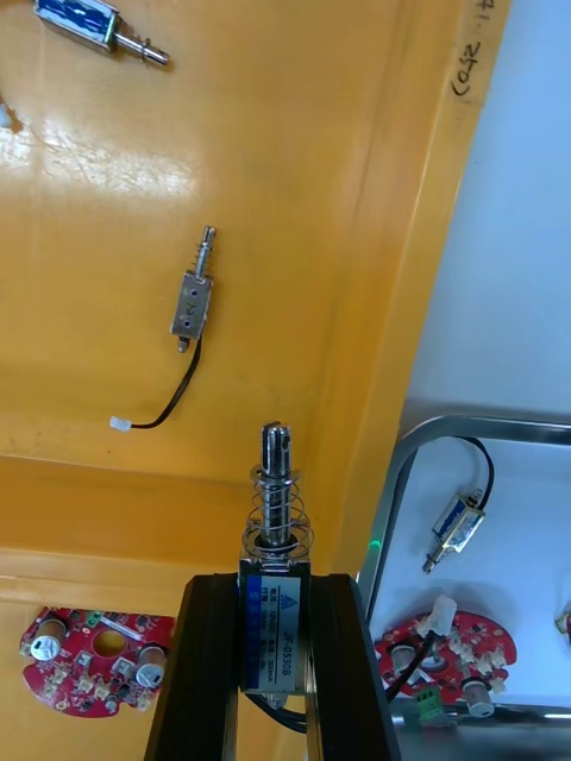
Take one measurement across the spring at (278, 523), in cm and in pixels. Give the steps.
True size ≈ 1.6 cm
Endpoints: (278, 479), (278, 559)
Apparent size = 559 - 479 = 80 px
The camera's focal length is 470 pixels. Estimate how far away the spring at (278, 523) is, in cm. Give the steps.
Depth = focal length · true size / apparent size = 470 · 1.6 / 80 = 9.4 cm
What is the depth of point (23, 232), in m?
0.22
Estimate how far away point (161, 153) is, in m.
0.21
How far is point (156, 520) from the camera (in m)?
0.23
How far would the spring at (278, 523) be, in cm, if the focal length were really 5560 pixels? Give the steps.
Depth = focal length · true size / apparent size = 5560 · 1.6 / 80 = 111.2 cm
